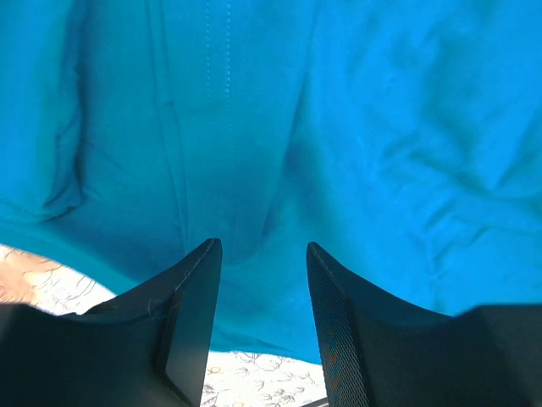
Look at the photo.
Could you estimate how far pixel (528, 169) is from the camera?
Approximately 6.3 inches
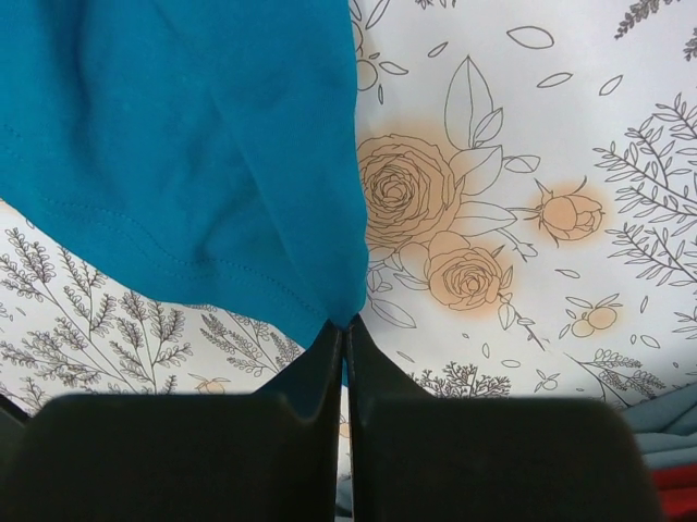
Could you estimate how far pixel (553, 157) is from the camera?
Approximately 5.0 inches
